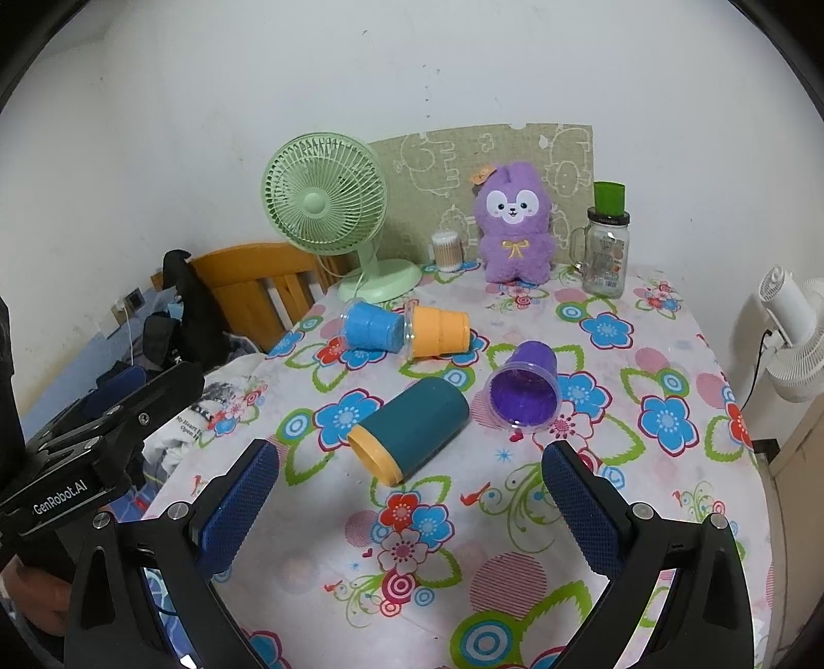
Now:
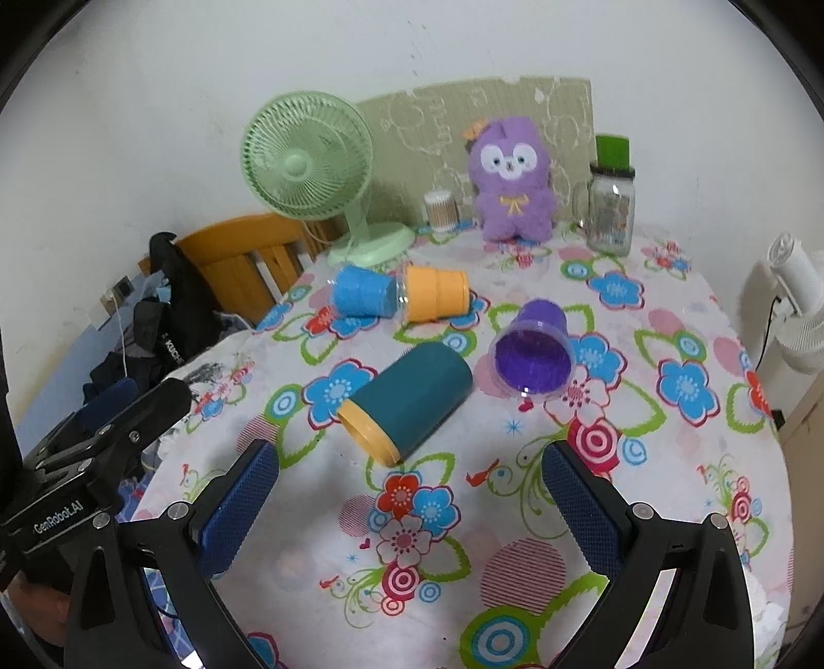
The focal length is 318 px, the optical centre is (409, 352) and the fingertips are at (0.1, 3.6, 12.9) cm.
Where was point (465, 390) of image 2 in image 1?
[462, 422]
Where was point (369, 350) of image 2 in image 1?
[376, 382]
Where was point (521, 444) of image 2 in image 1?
[511, 470]
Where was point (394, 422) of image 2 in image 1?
[399, 446]
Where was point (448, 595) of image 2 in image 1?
[441, 599]
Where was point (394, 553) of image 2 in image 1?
[393, 562]
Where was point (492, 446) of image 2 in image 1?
[484, 471]
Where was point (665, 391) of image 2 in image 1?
[646, 424]
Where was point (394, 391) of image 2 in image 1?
[399, 419]
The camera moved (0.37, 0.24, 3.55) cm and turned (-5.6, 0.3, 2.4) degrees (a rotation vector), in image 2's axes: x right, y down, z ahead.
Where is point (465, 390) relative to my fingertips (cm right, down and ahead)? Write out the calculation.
Match in image 1: (462, 422)
Lens distortion: small
Corrected for the turn = (462, 422) rotated by (5.6, -0.3, -2.4) degrees = (462, 388)
Parallax in x = 462 - 465 = -3 px, too small to triangulate
Depth by eye ≈ 27.5 cm
Right of the camera = (x - centre x) × depth / focal length = (465 - 409) × 27.5 / 318 = 4.8 cm
Down from the camera = (y - centre y) × depth / focal length = (390 - 352) × 27.5 / 318 = 3.3 cm
From the fingertips = (right, down, depth) - fingertips = (4.8, 3.3, 27.5) - (0.1, 3.6, 12.9) = (4.7, -0.3, 14.6) cm
Between the fingers? no
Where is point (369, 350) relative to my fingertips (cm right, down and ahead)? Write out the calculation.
Match in image 1: (376, 382)
Lens distortion: small
Corrected for the turn = (376, 382) rotated by (5.6, -0.3, -2.4) degrees = (375, 352)
Parallax in x = 375 - 369 = 6 px, too small to triangulate
Depth by eye ≈ 37.6 cm
Right of the camera = (x - centre x) × depth / focal length = (369 - 409) × 37.6 / 318 = -4.7 cm
Down from the camera = (y - centre y) × depth / focal length = (350 - 352) × 37.6 / 318 = -0.2 cm
From the fingertips = (right, down, depth) - fingertips = (-4.7, -0.2, 37.6) - (0.1, 3.6, 12.9) = (-4.8, -3.8, 24.7) cm
Between the fingers? no
